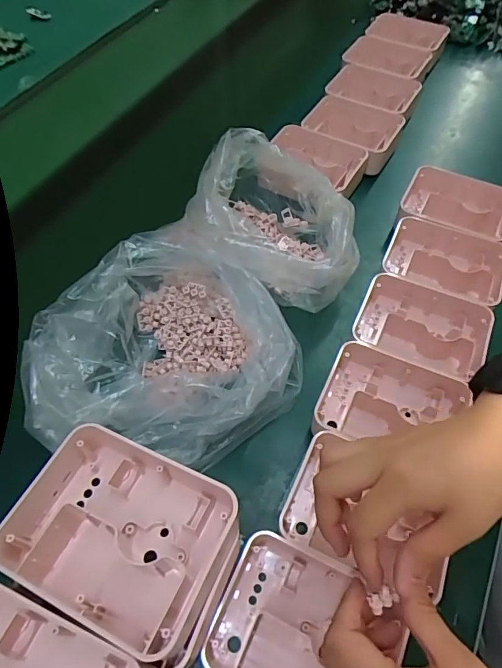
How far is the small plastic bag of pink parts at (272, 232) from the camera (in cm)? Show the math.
Endpoints: (207, 158), (349, 280)
Real span ≈ 21.1 cm
Apparent span = √((349 − 207)² + (280 − 158)²) = 187 px
Focal length ≈ 440 px
Depth = focal length × real span / apparent span = 440 × 21.1 / 187 = 49.6 cm
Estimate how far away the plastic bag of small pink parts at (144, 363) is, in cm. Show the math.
Endpoints: (22, 350), (301, 350)
Real span ≈ 26.7 cm
Apparent span = 301 − 22 = 279 px
Depth = focal length × real span / apparent span = 440 × 26.7 / 279 = 42.1 cm
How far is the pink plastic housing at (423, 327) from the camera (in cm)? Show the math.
Endpoints: (360, 306), (487, 350)
Real span ≈ 14.4 cm
Apparent span = √((487 − 360)² + (350 − 306)²) = 134 px
Depth = focal length × real span / apparent span = 440 × 14.4 / 134 = 47.3 cm
